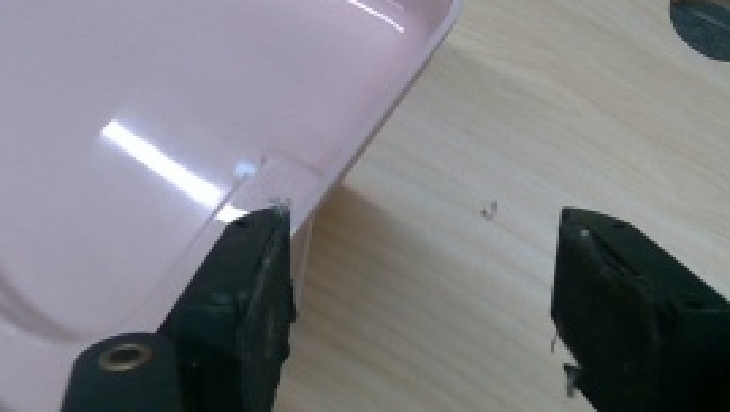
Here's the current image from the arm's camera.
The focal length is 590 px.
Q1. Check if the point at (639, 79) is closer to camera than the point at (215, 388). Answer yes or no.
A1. no

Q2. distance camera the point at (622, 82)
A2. Looks like 10.3 inches.

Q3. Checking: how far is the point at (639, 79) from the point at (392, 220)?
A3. I get 5.1 inches.

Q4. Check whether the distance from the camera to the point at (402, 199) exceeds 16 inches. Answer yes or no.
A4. no

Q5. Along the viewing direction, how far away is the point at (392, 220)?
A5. The camera is 9.4 inches from the point at (392, 220).

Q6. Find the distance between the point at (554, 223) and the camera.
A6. Somewhere near 9.4 inches.

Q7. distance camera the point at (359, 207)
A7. About 9.5 inches.

